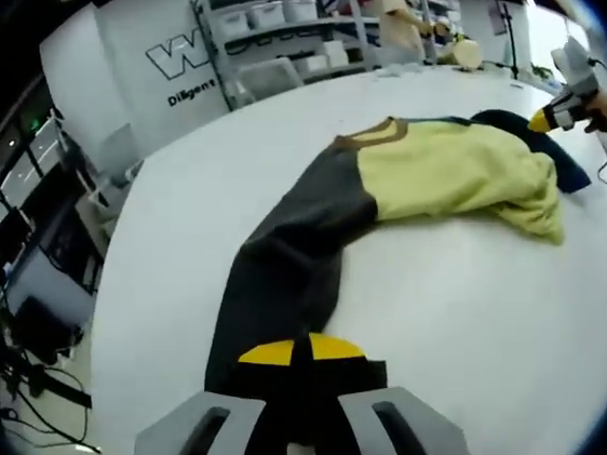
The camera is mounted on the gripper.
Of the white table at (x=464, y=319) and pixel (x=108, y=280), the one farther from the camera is pixel (x=108, y=280).
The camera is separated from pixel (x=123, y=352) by 5.8 inches.
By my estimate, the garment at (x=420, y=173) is 8.9 inches from the camera.
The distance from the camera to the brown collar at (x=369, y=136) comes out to 12.6 inches.
